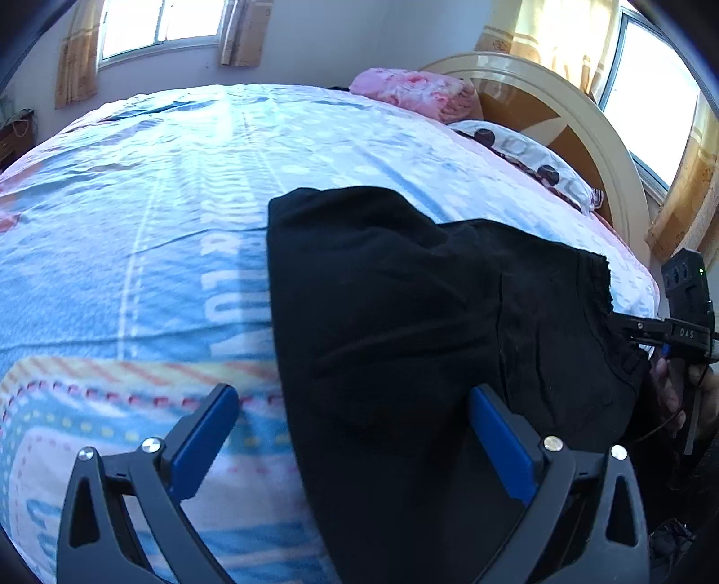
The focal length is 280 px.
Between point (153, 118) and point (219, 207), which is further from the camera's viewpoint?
point (153, 118)

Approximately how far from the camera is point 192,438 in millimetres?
67

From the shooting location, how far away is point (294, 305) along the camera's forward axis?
4.64 inches

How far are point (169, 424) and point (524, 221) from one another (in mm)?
434

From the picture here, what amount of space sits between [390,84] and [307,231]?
4.305ft

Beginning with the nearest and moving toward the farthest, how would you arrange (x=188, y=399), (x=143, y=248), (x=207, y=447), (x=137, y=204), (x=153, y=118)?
(x=207, y=447)
(x=188, y=399)
(x=143, y=248)
(x=137, y=204)
(x=153, y=118)

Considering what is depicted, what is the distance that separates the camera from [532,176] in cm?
69.3

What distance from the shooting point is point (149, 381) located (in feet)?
0.32

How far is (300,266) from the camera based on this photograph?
0.13m

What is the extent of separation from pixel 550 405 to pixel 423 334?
8.9 centimetres

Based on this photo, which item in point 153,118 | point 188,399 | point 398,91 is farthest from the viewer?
point 398,91

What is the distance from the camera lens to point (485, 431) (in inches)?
3.38

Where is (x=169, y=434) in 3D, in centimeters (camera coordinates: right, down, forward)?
(-5.7, 4.0, 6.6)

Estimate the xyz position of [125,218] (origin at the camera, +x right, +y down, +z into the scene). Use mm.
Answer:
(-184, -72, 159)

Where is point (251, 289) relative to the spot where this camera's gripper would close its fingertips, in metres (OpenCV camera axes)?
(-0.054, -0.045, 0.013)

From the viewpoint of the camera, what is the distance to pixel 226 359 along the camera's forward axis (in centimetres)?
11.6

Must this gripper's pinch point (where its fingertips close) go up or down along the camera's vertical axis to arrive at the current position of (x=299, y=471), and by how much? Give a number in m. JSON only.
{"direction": "down", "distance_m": 0.028}

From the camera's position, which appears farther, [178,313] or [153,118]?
[153,118]

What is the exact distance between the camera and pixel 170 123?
33.1cm

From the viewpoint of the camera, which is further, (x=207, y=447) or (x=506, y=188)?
(x=506, y=188)

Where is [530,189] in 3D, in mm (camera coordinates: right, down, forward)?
(442, -292, 530)

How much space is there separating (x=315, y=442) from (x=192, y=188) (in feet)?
0.76

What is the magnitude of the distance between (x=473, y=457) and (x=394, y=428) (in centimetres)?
3.8

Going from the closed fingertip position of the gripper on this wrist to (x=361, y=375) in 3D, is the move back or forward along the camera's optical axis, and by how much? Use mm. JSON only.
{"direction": "back", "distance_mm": 29}

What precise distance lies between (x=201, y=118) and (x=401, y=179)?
39.6 cm

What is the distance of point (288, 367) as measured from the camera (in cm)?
10.7

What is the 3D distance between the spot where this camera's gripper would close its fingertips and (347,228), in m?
0.08
